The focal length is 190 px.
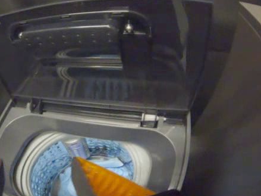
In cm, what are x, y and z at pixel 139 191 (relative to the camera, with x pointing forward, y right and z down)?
(10.8, 1.2, 6.4)

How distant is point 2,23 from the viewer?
17.3cm

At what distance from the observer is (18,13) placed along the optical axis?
0.531 ft

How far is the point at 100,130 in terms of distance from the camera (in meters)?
0.30

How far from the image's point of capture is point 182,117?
287mm

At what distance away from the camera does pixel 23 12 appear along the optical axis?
0.532 feet

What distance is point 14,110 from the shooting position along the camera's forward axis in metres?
0.30

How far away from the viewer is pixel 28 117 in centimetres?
29.3

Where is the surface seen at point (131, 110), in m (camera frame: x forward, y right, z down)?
(0.295, 0.002, 0.021)

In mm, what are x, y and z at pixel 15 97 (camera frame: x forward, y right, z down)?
(307, -205, 1)

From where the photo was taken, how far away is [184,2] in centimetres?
15.6

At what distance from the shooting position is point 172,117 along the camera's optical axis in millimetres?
290
